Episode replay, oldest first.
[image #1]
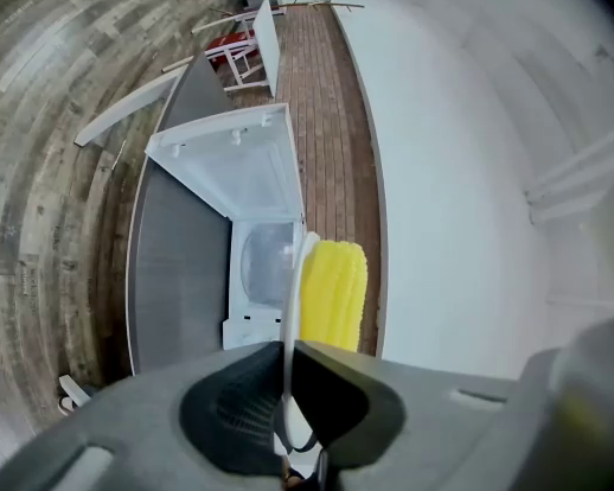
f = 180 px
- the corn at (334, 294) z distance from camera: 13.4 centimetres
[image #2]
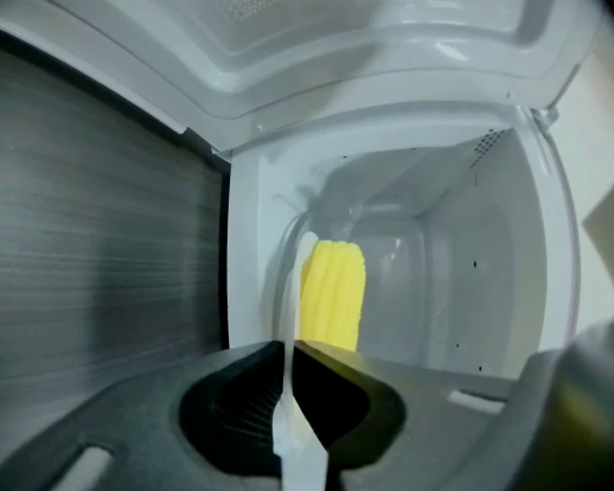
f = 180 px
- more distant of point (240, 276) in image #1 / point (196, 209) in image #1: Point (240, 276) in image #1
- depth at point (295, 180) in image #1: 34.7 centimetres
